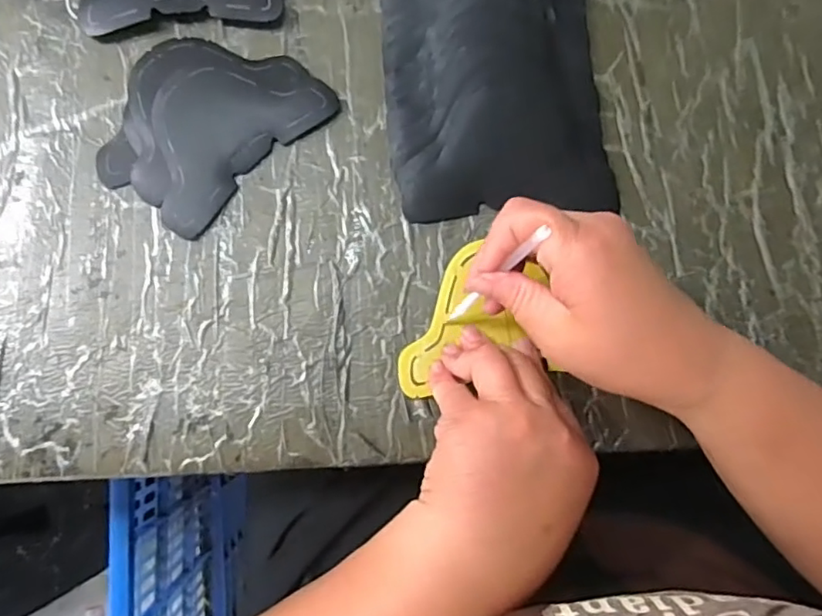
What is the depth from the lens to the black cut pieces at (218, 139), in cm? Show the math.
Edges: (141, 198), (297, 60)
Actual span across the line of sight ≈ 13.8 cm
Span in the image = √((297 - 141)² + (198 - 60)²) = 208 px
Focal length ≈ 580 px
Distance = focal length · actual span / span in the image = 580 · 13.8 / 208 = 38.5 cm
